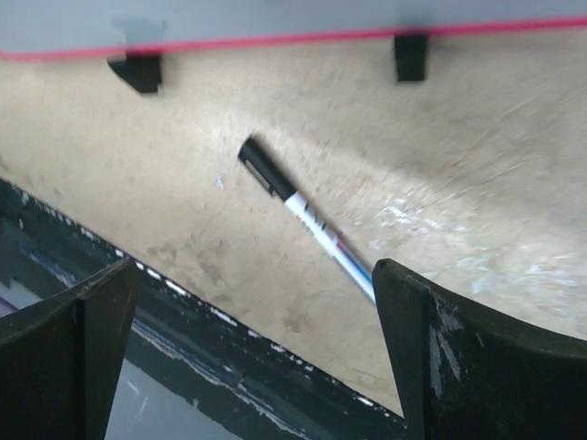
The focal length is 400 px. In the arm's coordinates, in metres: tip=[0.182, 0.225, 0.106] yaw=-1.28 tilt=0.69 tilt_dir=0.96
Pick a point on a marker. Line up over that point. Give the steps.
Marker: pixel (254, 158)
Where the gripper would land: (332, 227)
Offset right in the image ≈ -0.046 m
Offset up in the image ≈ 0.038 m
Image right, in the arm's axes = (cos(yaw), sin(yaw)) = (cos(-1.28), sin(-1.28)) = (0.287, -0.958)
Image up, in the arm's axes = (-sin(yaw), cos(yaw)) = (0.958, 0.287)
Move = offset right × image right + offset up × image up = -0.046 × (0.287, -0.958) + 0.038 × (0.958, 0.287) = (0.023, 0.055) m
Target = tip + move = (0.182, 0.225) + (0.023, 0.055) = (0.205, 0.280) m
Length of the move = √(0.023² + 0.055²) = 0.060 m
Lined up before moving (within 0.02 m)? 0.060 ≥ 0.02, so no
